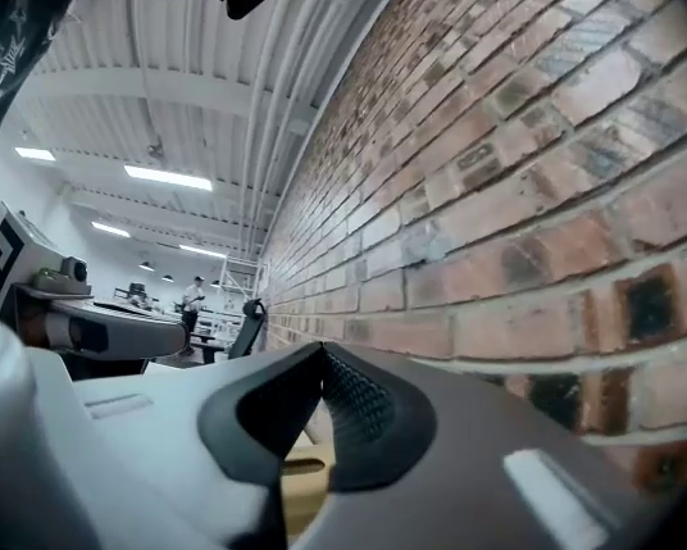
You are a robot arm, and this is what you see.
Query: Give the 3D distance separating the spot at <165, 148> and the spot at <163, 264>. Report lengths in centimetres.
Result: The Euclidean distance from the spot at <165, 148> to the spot at <163, 264> measures 324 cm.
Query: Give the 3D distance separating the spot at <471, 151> and the spot at <181, 255>. Report lengths in centimetres.
Result: The Euclidean distance from the spot at <471, 151> to the spot at <181, 255> measures 551 cm.
Query: Give the 3D distance separating the spot at <232, 190> and the spot at <427, 123>. Report lengths in centimetres.
Result: The Euclidean distance from the spot at <232, 190> to the spot at <427, 123> measures 300 cm.
Query: the spot at <232, 190> vs the spot at <181, 255>, which is further away
Result: From the camera's viewpoint, the farther of the spot at <232, 190> and the spot at <181, 255> is the spot at <181, 255>.
Query: Find the distance between the spot at <427, 123> and the camera. Report lengths in centimetres.
Result: The camera sees the spot at <427, 123> at a depth of 24 cm.
Query: does the spot at <471, 151> sit further than 8 cm away from the lens
True or false?
Result: true
Query: What is the depth value of the spot at <163, 264> in centimetres?
Result: The camera sees the spot at <163, 264> at a depth of 361 cm.
